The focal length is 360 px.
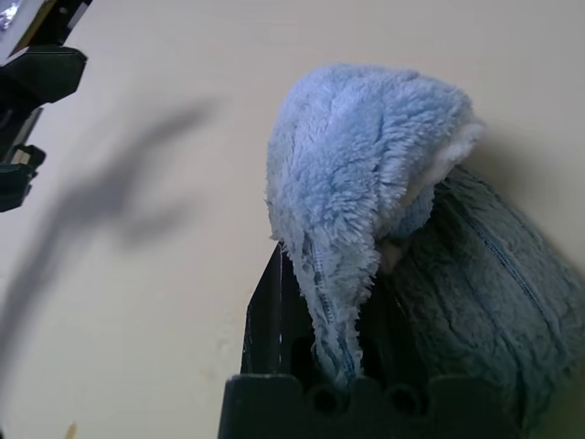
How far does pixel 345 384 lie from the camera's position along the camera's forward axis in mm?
73

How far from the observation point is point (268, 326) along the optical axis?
0.272ft

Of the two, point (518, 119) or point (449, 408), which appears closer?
point (449, 408)

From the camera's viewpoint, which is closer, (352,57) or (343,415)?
(343,415)

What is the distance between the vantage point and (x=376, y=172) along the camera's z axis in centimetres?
8.1

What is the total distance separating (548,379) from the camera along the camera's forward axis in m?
0.09

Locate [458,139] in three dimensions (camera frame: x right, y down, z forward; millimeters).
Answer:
(42, -19, 87)

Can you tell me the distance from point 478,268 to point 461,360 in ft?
0.09

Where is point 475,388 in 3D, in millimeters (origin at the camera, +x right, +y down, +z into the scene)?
(33, 29, 62)

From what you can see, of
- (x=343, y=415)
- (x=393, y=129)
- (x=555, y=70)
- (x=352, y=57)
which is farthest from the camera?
(x=352, y=57)

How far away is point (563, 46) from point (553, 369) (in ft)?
0.38

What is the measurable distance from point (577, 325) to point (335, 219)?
7.3cm

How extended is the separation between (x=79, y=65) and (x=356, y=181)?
0.666 ft

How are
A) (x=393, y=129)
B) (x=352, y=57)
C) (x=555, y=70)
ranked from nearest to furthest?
1. (x=393, y=129)
2. (x=555, y=70)
3. (x=352, y=57)

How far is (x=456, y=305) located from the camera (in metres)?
0.11

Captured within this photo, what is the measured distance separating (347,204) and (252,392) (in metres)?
0.04

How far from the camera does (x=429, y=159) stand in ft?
0.28

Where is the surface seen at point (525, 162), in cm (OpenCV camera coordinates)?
(8.4, -2.0, 12.6)

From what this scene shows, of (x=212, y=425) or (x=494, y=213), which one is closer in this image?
(x=494, y=213)

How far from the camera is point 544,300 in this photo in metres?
0.10

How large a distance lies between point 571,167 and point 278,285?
104 mm

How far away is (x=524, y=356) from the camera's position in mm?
94

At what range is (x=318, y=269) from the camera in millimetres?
80
